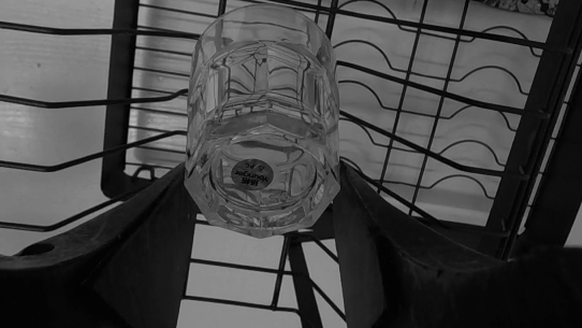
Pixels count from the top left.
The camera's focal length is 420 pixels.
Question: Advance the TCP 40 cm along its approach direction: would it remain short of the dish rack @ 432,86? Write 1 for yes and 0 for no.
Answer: 0

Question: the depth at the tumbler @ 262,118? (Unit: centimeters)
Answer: 11.8 cm

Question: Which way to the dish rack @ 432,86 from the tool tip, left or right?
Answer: right

